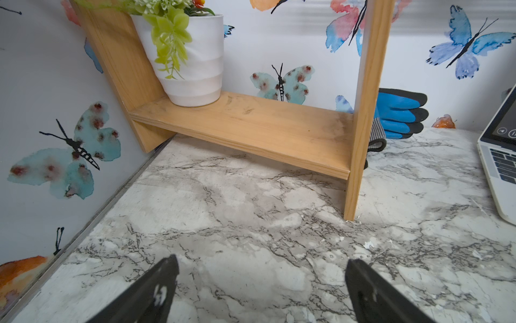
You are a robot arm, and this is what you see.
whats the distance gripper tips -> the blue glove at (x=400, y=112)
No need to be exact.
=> 394 millimetres
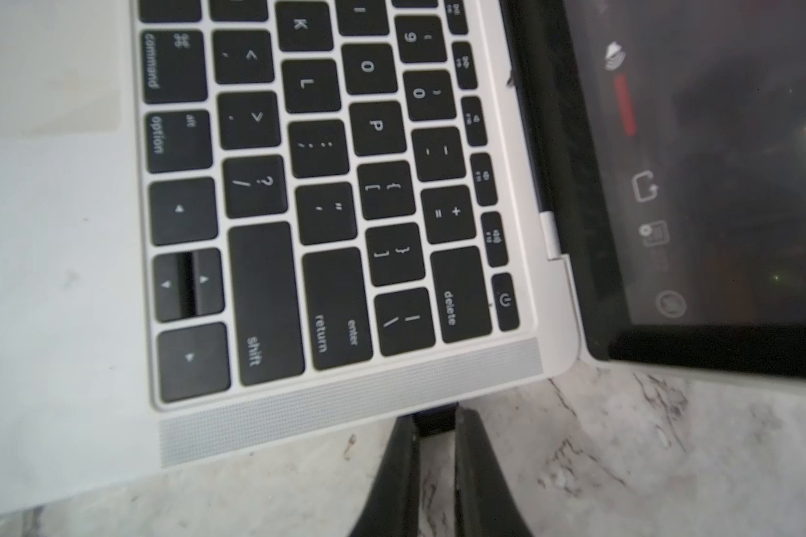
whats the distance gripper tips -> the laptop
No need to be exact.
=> 72 millimetres
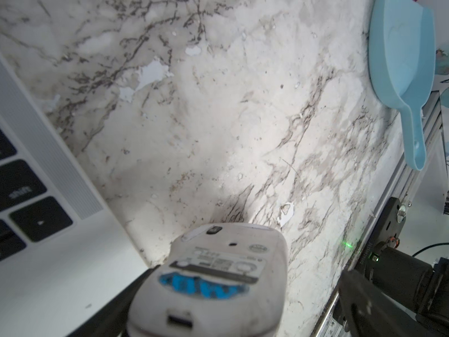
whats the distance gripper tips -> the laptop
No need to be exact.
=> 101 millimetres
